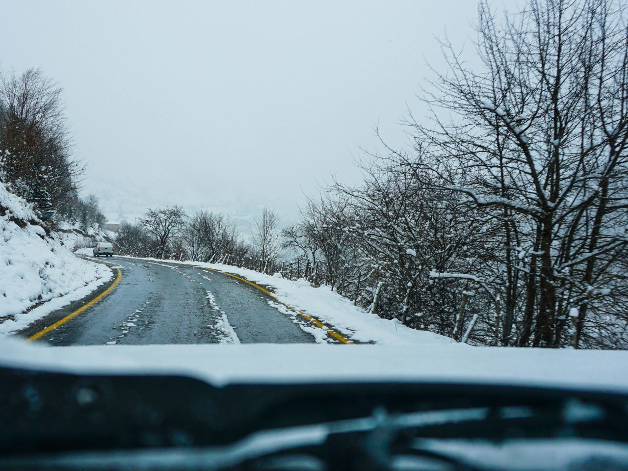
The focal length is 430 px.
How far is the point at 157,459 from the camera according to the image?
3.49 feet

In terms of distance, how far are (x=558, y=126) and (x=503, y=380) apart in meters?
7.87

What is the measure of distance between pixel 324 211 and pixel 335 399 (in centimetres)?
1435

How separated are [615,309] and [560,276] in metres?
1.25

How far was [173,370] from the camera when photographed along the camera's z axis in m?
1.23

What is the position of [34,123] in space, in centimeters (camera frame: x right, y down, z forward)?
(-1512, -604, 2133)

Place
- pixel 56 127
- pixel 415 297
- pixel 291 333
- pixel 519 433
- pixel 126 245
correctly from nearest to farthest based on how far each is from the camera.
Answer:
pixel 519 433 < pixel 291 333 < pixel 415 297 < pixel 56 127 < pixel 126 245

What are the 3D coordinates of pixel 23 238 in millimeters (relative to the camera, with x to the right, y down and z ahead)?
(-10203, 97, 13824)

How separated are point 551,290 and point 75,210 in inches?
2785

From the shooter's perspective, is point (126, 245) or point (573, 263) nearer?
point (573, 263)

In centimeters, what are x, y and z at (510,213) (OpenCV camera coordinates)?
(356, -40, 854)

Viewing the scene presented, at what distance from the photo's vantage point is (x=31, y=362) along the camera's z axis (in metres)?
1.10

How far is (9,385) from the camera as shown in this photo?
1.03m

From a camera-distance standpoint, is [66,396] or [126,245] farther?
[126,245]

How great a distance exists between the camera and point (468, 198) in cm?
855

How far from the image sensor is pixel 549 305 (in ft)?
26.4

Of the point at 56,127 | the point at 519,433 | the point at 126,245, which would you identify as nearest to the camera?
the point at 519,433

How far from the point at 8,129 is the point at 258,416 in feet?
78.9

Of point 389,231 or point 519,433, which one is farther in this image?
point 389,231

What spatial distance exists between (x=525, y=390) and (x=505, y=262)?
7260mm

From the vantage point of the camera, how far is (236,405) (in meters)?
1.20

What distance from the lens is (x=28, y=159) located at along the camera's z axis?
64.0ft

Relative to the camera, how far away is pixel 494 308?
1051 cm
